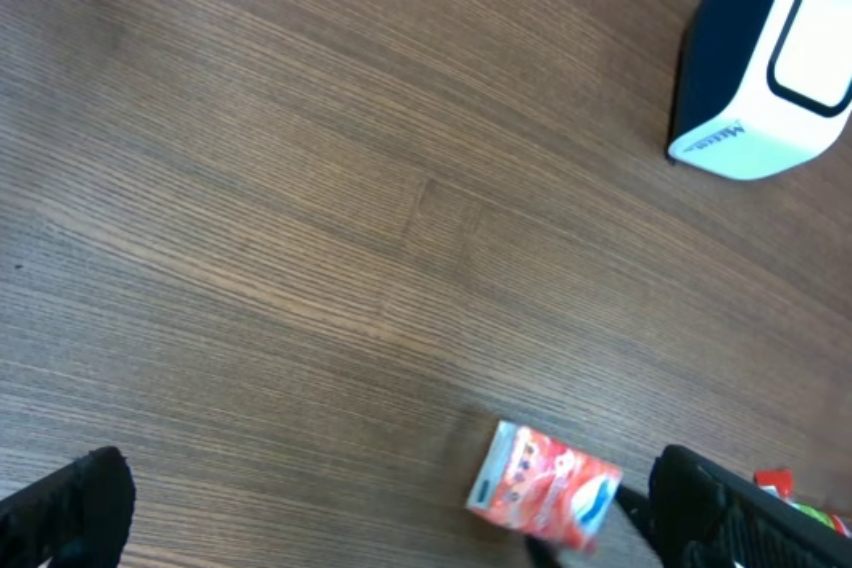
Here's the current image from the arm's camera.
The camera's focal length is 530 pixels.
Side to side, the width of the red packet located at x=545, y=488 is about 68 mm.
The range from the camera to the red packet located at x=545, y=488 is 274 mm.
